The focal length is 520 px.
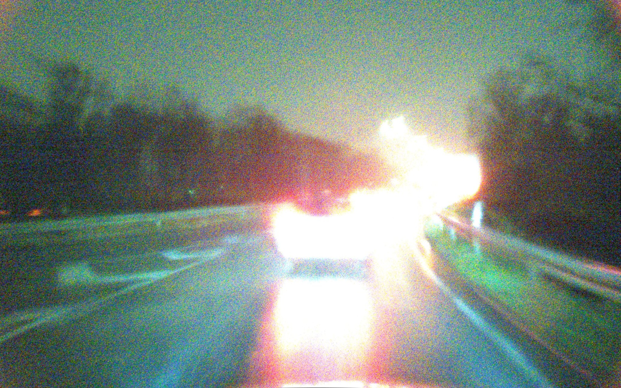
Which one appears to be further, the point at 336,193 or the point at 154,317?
the point at 336,193

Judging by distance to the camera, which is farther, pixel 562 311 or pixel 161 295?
pixel 161 295

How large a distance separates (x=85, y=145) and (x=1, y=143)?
6.54 meters

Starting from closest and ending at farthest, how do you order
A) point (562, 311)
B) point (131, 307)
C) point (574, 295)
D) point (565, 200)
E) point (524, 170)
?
point (562, 311) < point (131, 307) < point (574, 295) < point (565, 200) < point (524, 170)

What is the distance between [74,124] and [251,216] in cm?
2493

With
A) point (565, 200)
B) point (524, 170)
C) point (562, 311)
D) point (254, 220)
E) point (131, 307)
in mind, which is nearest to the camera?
point (562, 311)

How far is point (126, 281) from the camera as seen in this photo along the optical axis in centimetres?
931

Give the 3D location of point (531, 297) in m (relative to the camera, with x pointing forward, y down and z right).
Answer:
(7.29, 1.41, 3.02)

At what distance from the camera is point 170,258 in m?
12.3

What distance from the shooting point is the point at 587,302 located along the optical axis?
7263 mm

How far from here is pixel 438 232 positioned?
18786 mm

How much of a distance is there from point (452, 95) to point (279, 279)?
52893 mm

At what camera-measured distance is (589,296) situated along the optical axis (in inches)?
281

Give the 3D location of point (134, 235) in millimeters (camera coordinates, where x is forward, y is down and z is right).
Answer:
(19261, 1574, -6697)

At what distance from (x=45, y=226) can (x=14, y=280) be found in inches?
301

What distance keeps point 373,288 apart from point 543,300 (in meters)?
2.55

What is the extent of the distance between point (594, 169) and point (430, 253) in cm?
420

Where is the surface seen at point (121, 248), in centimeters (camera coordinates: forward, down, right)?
(1500, 158, -559)

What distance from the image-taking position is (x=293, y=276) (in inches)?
380

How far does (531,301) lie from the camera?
22.7ft

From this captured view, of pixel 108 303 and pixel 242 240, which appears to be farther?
pixel 242 240

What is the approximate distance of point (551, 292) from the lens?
777cm

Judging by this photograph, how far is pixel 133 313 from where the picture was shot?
664 centimetres
